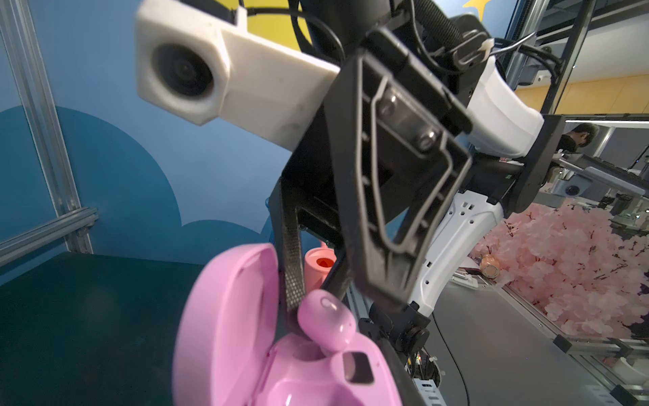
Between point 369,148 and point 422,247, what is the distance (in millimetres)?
34

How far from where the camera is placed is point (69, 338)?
1.264 ft

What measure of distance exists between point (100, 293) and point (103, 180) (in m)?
0.254

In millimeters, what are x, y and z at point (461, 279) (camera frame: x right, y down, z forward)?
(471, 164, 750)

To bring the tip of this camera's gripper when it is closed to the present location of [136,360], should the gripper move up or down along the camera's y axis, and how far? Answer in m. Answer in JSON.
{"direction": "down", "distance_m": 0.153}

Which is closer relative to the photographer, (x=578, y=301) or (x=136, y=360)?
(x=136, y=360)

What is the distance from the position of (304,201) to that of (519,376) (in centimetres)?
62.7

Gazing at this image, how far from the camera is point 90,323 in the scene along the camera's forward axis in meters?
0.416

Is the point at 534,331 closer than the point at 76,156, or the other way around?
the point at 76,156

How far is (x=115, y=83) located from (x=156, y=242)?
0.352 meters

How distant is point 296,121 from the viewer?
11.5 cm

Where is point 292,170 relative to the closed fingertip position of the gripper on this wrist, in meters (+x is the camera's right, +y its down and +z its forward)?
(-0.014, -0.079, 0.029)

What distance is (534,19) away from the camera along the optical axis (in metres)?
0.525

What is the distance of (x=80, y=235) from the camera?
57.7cm

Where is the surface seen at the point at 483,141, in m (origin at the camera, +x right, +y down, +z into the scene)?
(0.201, -0.096, 0.277)

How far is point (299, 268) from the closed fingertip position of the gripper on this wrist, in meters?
0.035

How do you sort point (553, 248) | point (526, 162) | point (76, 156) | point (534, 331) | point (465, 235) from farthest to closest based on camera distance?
1. point (553, 248)
2. point (534, 331)
3. point (76, 156)
4. point (465, 235)
5. point (526, 162)

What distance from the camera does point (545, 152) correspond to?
288 mm

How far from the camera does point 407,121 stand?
0.082 m

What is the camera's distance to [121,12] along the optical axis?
0.438 m

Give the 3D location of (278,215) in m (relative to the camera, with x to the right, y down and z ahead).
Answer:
(-0.021, -0.005, 0.115)

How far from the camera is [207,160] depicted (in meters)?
0.558

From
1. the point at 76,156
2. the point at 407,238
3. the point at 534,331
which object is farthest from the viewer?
the point at 534,331

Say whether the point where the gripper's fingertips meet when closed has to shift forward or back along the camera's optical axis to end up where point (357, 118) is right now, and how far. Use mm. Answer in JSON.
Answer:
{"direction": "back", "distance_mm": 21}

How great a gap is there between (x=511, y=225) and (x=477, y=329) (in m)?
0.452

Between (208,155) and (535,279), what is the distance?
3.414 feet

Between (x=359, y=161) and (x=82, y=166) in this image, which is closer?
(x=359, y=161)
